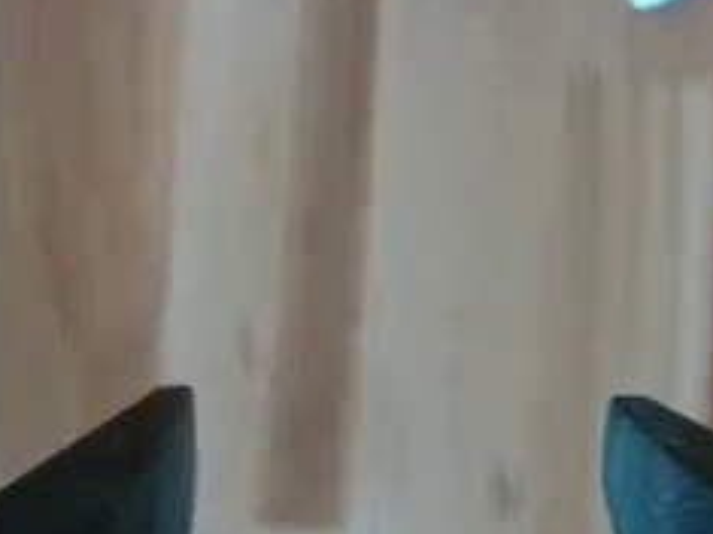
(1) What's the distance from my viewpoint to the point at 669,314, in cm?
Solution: 23.9 cm
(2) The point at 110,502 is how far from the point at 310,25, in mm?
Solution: 166 mm
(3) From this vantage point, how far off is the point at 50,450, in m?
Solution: 0.208 m
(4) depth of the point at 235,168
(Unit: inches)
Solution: 8.7 in
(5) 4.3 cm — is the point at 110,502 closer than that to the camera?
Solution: no
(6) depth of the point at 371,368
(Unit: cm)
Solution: 22.4 cm
